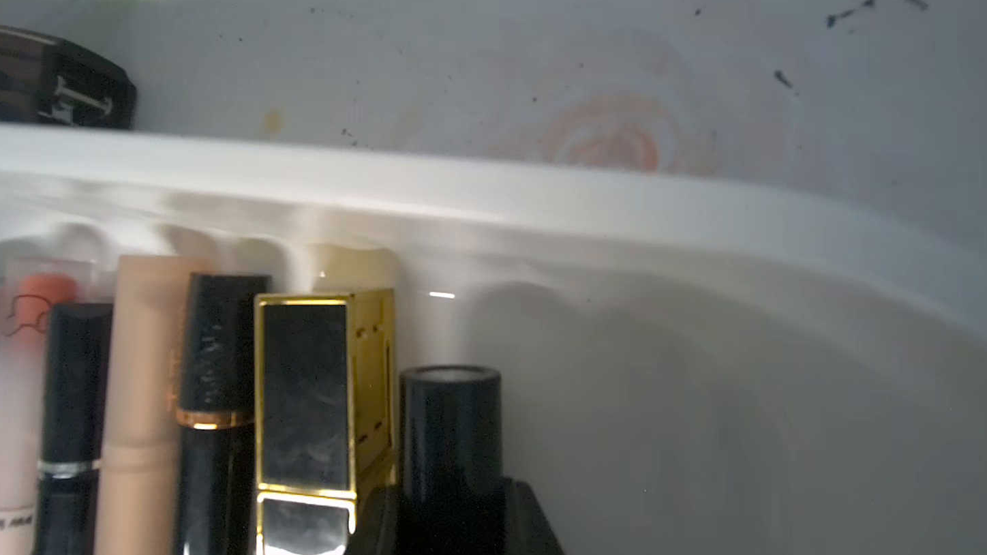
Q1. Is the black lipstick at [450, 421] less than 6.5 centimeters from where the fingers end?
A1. yes

